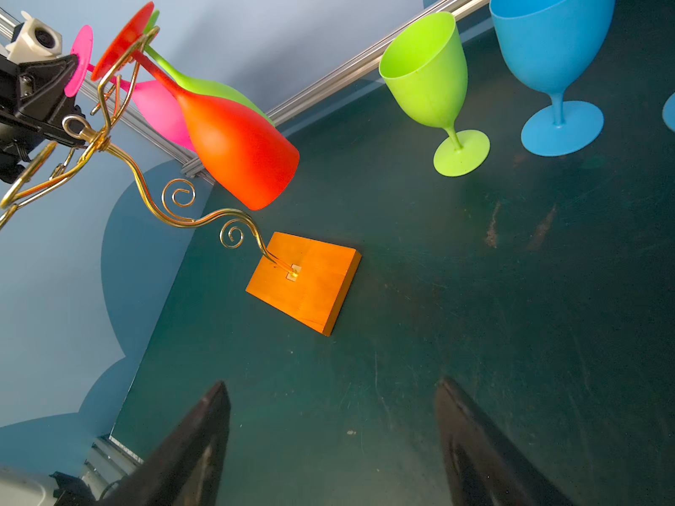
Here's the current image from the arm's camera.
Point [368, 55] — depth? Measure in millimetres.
501mm from the camera.
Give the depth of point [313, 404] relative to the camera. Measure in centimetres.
Somewhere near 38.1cm.
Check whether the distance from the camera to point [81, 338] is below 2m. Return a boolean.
true
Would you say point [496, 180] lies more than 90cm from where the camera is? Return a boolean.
false
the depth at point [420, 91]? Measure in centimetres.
Looks like 28.5cm.
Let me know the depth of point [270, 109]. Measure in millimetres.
The camera is 692mm from point [270, 109].
